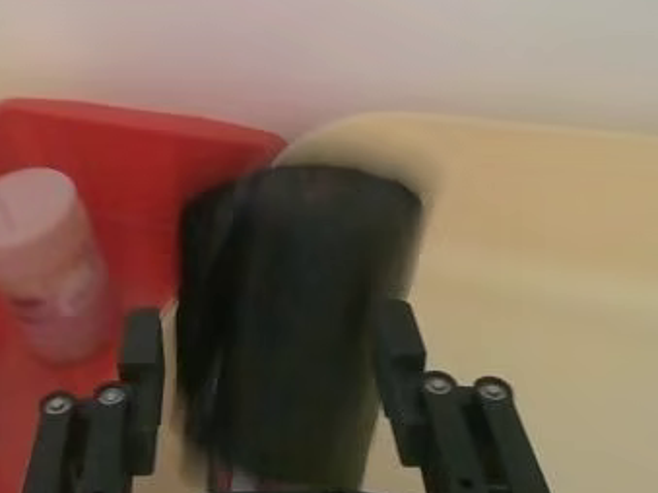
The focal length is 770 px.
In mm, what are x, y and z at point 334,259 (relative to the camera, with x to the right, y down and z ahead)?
(1, 2, 165)

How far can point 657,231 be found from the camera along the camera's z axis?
33.3 centimetres

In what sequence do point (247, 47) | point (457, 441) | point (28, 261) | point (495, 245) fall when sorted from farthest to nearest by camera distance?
point (247, 47)
point (495, 245)
point (28, 261)
point (457, 441)

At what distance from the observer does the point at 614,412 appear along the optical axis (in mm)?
314

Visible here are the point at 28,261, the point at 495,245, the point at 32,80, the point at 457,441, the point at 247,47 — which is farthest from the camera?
the point at 32,80

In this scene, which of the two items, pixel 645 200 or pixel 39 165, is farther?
pixel 39 165

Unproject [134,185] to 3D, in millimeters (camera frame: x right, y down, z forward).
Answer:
(-107, -34, 412)

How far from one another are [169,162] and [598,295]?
0.214m

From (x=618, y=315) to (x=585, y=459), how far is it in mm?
68

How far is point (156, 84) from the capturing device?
1.475ft

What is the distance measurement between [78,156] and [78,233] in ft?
0.394

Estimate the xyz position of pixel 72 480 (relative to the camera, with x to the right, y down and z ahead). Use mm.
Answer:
(-45, 41, 135)

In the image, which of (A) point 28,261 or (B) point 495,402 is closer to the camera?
(B) point 495,402

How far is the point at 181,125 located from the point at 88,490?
28.4 cm

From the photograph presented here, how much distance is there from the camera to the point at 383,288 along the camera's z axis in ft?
0.561

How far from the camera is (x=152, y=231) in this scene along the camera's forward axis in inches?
16.42

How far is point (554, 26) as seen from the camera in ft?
1.119

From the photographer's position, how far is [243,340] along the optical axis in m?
0.164

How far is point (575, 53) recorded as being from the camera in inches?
13.65

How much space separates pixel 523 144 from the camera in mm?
333

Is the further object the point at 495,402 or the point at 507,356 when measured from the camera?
the point at 507,356

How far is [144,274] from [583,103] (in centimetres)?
23.0

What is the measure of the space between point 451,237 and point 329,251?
0.204 metres
